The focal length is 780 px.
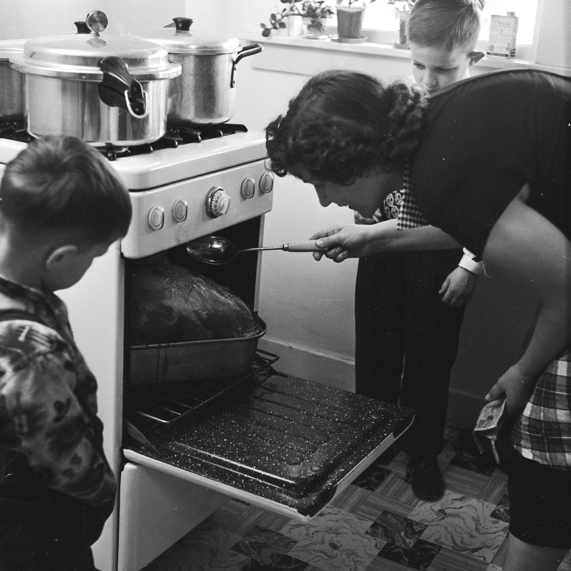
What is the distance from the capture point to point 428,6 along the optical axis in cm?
98

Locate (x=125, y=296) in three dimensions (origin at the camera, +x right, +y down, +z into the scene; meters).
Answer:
(-0.21, 0.01, 1.04)

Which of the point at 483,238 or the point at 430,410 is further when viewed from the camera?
the point at 430,410

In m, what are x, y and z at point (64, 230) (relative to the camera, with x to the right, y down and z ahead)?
(-0.22, -0.05, 0.77)

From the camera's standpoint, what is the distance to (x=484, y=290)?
0.91m

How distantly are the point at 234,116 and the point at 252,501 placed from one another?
0.72 metres

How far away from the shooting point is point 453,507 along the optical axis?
1267 mm

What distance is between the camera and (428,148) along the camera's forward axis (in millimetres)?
883

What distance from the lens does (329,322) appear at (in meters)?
1.38

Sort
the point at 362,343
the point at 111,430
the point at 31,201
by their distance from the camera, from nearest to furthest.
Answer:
the point at 31,201, the point at 111,430, the point at 362,343

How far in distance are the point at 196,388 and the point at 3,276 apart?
0.49 m

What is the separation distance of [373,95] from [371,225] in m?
0.22

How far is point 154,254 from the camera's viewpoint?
44.9 inches

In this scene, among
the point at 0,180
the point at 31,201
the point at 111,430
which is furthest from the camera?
the point at 111,430

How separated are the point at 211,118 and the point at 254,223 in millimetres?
177

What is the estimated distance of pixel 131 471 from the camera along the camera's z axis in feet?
3.68

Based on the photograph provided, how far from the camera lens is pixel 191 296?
115 centimetres

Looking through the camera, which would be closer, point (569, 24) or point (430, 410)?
point (569, 24)

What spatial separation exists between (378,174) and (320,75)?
14cm

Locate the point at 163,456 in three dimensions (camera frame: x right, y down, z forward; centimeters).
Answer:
(-17, 24, 108)

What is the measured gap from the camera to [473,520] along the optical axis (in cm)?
125

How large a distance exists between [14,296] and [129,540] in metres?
0.56
